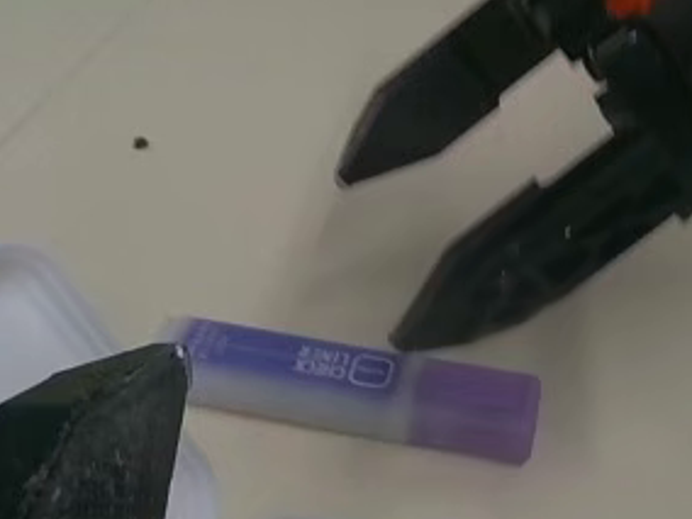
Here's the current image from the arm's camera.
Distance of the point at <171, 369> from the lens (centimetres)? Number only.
10.0
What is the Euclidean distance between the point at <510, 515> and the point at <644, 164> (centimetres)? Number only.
9.7
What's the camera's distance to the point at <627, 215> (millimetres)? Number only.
225
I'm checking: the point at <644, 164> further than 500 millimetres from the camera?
No
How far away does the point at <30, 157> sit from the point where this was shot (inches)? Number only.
15.3
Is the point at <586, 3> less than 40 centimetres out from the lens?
Yes
